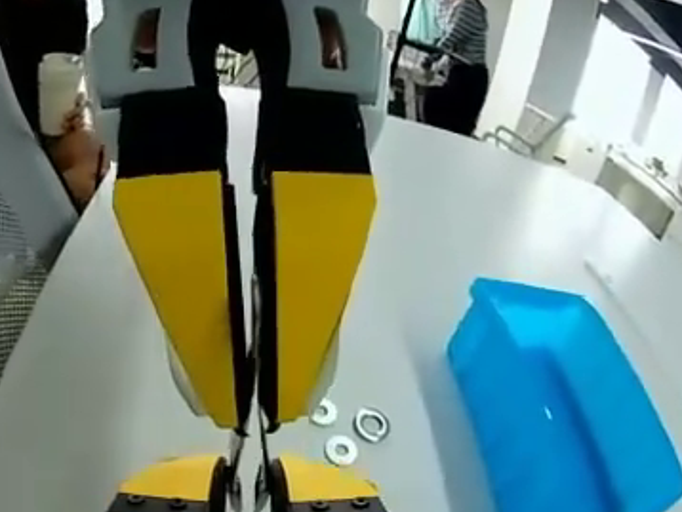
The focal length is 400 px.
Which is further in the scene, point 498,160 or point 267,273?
point 498,160

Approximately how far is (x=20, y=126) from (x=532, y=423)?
0.351 m

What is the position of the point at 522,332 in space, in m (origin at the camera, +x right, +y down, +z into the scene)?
(0.132, 0.051, 0.263)

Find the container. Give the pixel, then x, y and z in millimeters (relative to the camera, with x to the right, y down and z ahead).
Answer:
(572, 419), at (169, 107, 231)

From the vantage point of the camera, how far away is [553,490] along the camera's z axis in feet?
0.452

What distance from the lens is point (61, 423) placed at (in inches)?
5.29

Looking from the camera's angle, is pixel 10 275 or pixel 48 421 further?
pixel 10 275

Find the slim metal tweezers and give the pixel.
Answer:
(258, 486)

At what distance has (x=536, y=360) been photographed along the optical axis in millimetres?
272

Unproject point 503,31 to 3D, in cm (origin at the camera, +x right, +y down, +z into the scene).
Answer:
(193.4, -244.2, 370.3)

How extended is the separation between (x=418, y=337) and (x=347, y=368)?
0.203ft

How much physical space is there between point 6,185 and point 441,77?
241.6 cm

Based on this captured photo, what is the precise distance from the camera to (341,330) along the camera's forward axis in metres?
0.244

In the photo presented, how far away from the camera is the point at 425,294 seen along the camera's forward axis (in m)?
0.302

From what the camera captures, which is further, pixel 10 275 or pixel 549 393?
pixel 549 393

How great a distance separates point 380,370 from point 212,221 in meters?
0.177

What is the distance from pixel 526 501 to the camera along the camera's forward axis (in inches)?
5.92

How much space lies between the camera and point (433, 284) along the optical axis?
316mm

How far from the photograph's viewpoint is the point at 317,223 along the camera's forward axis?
2.97 inches
